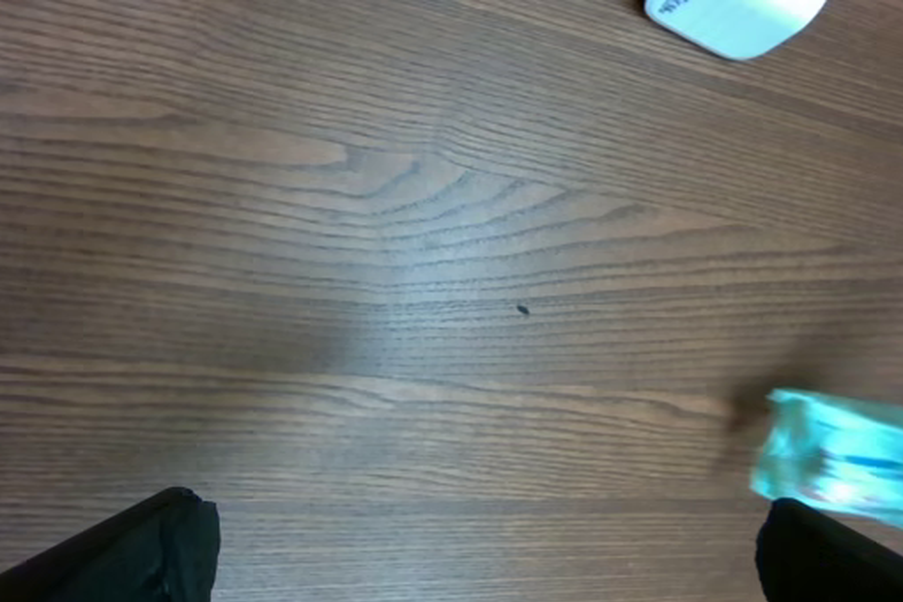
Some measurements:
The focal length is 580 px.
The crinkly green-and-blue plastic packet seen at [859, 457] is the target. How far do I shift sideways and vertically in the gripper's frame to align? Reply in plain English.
To center the crinkly green-and-blue plastic packet seen at [859, 457] on the tool axis, the gripper moves 0.227 m to the right and 0.153 m down.
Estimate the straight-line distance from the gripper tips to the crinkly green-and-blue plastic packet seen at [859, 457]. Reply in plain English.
The separation between the fingertips and the crinkly green-and-blue plastic packet seen at [859, 457] measures 0.339 m.
